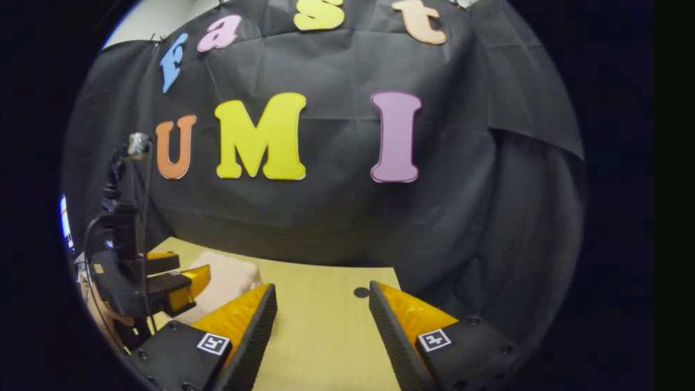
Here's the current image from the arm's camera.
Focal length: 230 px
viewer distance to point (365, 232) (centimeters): 80.5
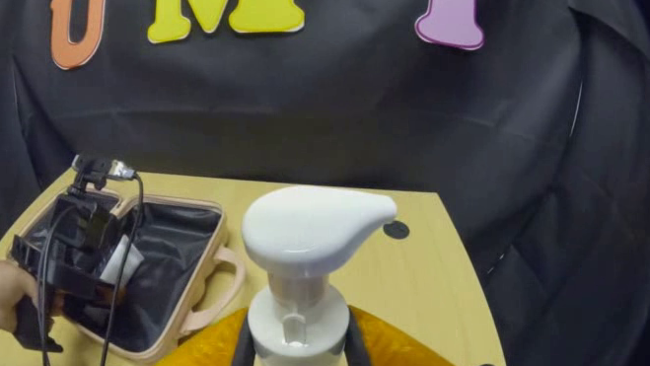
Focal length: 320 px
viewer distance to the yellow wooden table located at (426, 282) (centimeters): 51.2
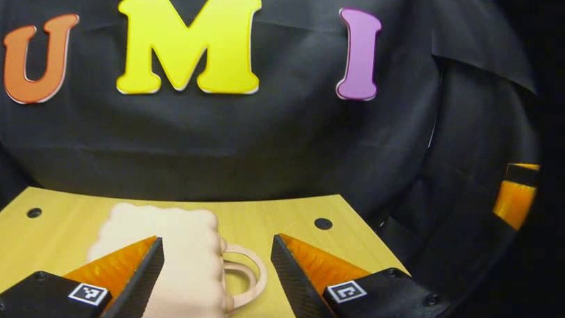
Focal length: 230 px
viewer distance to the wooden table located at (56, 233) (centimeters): 28.4
